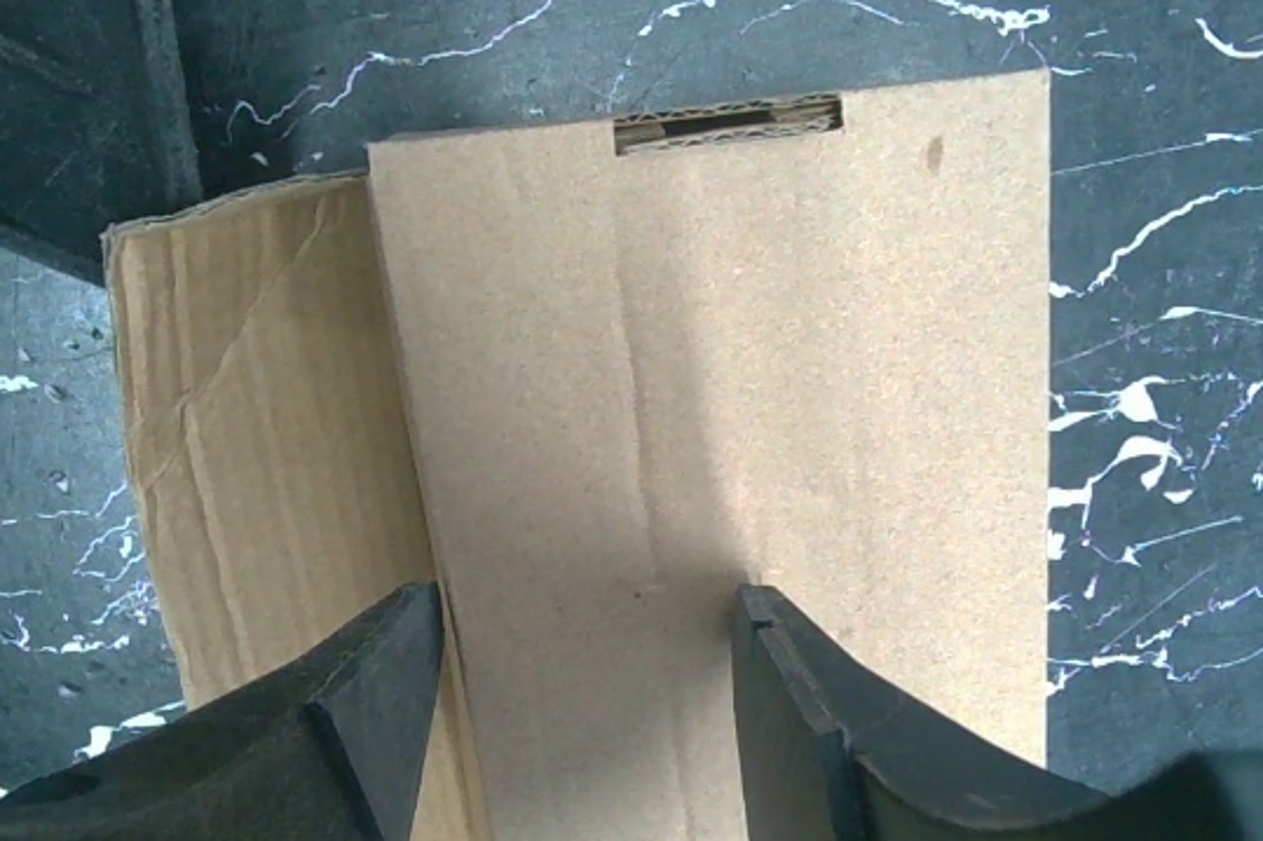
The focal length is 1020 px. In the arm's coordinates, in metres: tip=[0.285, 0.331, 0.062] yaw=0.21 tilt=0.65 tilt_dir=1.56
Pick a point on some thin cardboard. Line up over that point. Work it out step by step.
Thin cardboard: pixel (722, 336)
Where the gripper would land: (578, 605)
Error right in the image ≈ 0.019 m
Error up in the image ≈ 0.040 m
Image right, in the arm's axes = (cos(yaw), sin(yaw)) = (cos(0.21), sin(0.21)) = (0.978, 0.208)
Image up, in the arm's axes = (-sin(yaw), cos(yaw)) = (-0.208, 0.978)
Move = error right × image right + error up × image up = 0.019 × (0.978, 0.208) + 0.040 × (-0.208, 0.978) = (0.010, 0.043) m
Target = tip + move = (0.285, 0.331) + (0.010, 0.043) = (0.295, 0.374) m
Length of the move = √(0.010² + 0.043²) = 0.044 m
Lined up before the move (within 0.02 m)? 0.044 ≥ 0.02, so no
